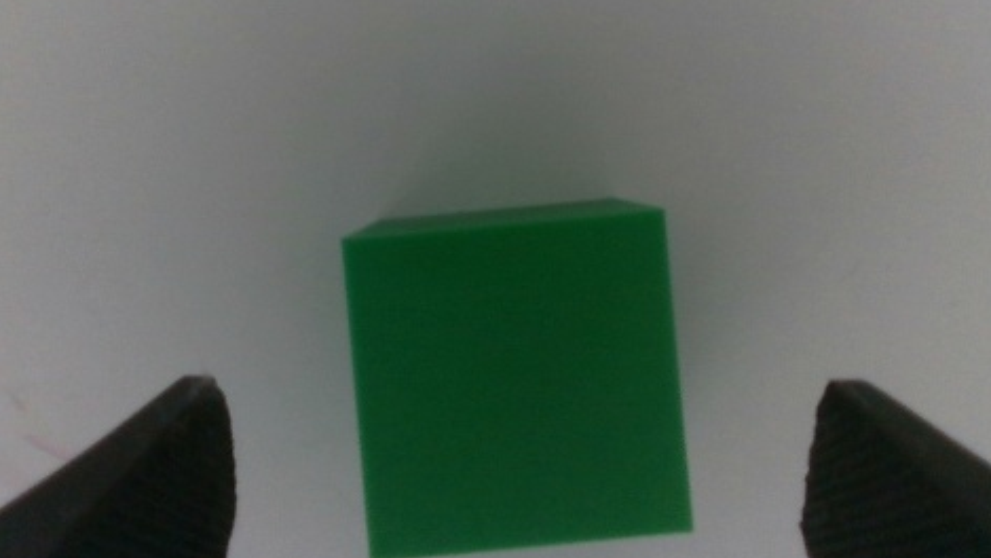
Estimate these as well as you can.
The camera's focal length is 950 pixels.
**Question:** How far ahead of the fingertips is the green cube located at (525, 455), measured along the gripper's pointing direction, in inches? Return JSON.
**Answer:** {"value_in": 0.9}

